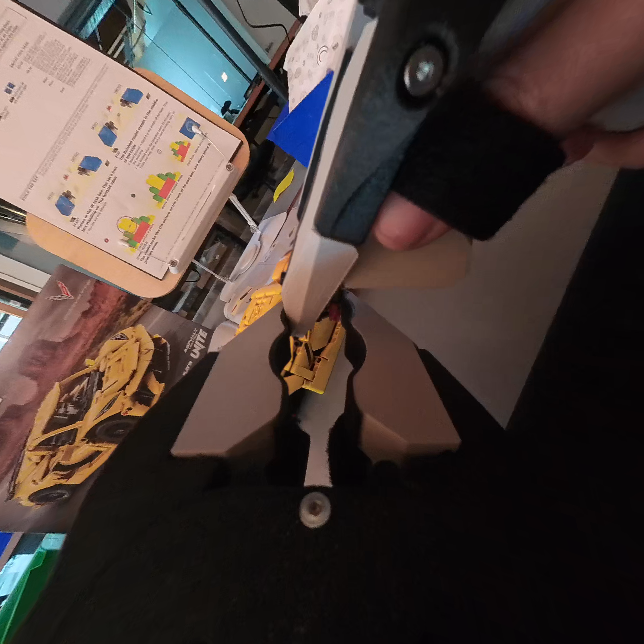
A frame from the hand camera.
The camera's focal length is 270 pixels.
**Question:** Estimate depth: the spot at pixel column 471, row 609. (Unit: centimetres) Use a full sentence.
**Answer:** From where the picture was taken, the spot at pixel column 471, row 609 is about 3.9cm away.

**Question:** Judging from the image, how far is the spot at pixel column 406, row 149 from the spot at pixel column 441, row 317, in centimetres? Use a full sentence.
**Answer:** A straight line from the spot at pixel column 406, row 149 to the spot at pixel column 441, row 317 would be 15.7cm long.

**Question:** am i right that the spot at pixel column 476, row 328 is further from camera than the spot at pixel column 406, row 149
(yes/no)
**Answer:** yes

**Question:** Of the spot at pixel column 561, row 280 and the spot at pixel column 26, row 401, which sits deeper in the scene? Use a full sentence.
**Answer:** Between the spot at pixel column 561, row 280 and the spot at pixel column 26, row 401, the object deeper in the scene is the spot at pixel column 26, row 401.

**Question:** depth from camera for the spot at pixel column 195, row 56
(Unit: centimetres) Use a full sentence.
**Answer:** The image puts the spot at pixel column 195, row 56 at a depth of 348.4cm.

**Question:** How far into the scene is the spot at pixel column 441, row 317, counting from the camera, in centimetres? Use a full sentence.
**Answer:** The camera is separated from the spot at pixel column 441, row 317 by 19.6cm.

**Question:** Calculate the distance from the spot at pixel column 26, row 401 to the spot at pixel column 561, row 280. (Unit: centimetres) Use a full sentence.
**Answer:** The spot at pixel column 26, row 401 and the spot at pixel column 561, row 280 are 63.9cm apart.

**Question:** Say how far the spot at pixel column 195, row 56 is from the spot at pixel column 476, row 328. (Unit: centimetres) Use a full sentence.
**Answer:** The direct distance between the spot at pixel column 195, row 56 and the spot at pixel column 476, row 328 works out to 506.9cm.

